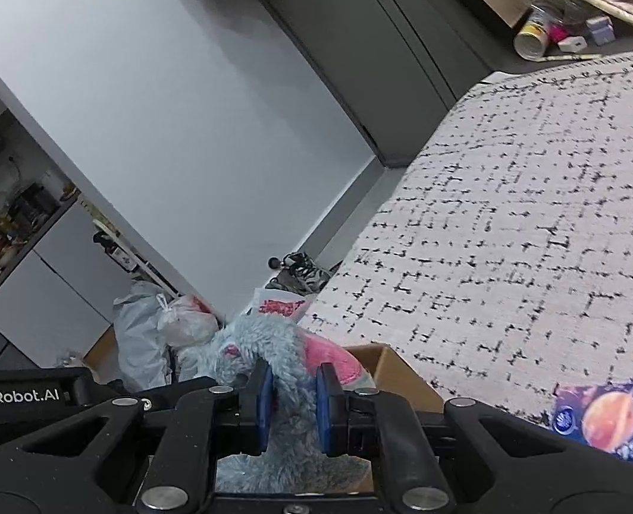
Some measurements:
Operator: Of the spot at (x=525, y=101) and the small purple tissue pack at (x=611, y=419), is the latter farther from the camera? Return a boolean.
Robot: false
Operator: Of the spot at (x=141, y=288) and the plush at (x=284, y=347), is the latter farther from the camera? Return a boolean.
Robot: false
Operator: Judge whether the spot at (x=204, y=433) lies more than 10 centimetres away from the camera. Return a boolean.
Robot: false
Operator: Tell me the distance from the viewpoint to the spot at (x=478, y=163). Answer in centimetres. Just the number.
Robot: 52.9
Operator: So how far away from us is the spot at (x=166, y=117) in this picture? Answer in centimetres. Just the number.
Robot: 132.4
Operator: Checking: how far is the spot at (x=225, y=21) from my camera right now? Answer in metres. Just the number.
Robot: 1.404
